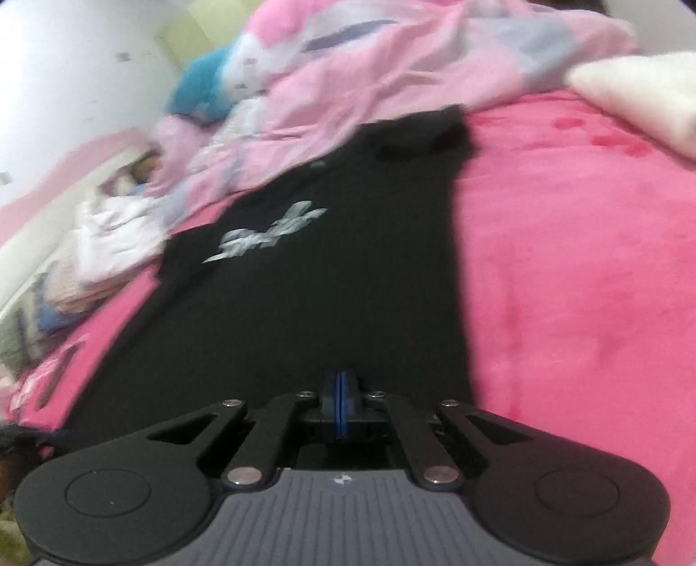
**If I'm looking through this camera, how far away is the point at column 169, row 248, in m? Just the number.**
0.571

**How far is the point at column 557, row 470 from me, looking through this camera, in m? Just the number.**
0.053

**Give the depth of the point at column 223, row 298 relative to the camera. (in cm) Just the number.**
31.6

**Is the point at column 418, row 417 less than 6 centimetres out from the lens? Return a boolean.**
False

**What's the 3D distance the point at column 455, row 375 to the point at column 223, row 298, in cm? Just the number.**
24.7

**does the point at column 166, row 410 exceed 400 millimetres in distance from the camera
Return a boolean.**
False

